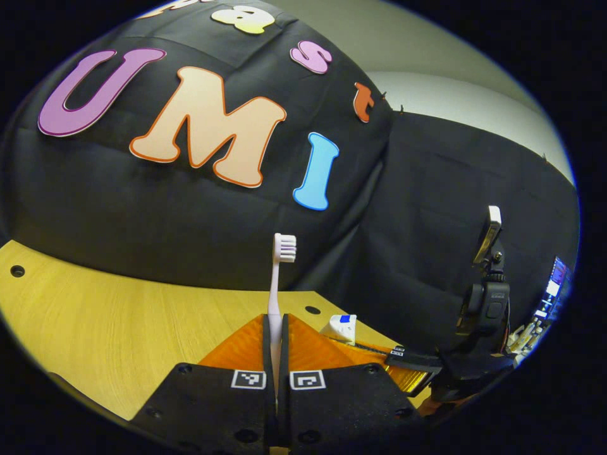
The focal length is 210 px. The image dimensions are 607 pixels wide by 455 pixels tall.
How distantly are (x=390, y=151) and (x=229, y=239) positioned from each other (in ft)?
2.89

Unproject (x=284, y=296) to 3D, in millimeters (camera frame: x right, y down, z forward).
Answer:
(-60, 271, 660)

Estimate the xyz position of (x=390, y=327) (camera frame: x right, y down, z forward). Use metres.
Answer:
(0.394, 0.483, 0.724)

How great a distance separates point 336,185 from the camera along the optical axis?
0.71 metres

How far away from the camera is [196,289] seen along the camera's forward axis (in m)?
0.48

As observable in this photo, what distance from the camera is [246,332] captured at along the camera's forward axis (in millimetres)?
107

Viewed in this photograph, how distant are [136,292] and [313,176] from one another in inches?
24.46

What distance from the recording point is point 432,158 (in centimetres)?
75.5

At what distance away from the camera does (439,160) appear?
730mm

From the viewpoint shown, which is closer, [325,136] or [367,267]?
[325,136]

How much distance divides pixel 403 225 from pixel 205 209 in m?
0.76

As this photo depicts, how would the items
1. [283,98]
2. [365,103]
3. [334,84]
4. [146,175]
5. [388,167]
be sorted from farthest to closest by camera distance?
1. [388,167]
2. [365,103]
3. [334,84]
4. [283,98]
5. [146,175]

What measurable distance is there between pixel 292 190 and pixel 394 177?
56.0 cm

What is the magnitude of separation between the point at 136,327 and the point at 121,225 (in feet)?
0.84

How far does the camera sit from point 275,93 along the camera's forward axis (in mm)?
450

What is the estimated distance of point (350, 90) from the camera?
24.86 inches

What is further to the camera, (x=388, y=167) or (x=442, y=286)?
(x=388, y=167)

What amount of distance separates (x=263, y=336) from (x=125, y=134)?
0.48 m

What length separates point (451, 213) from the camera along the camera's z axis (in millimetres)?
677

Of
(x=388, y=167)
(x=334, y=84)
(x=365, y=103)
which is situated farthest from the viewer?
(x=388, y=167)

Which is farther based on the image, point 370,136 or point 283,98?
point 370,136

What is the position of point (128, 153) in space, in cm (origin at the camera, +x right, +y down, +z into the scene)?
(-36.0, -18.6, 27.8)

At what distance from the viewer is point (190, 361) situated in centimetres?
21.5
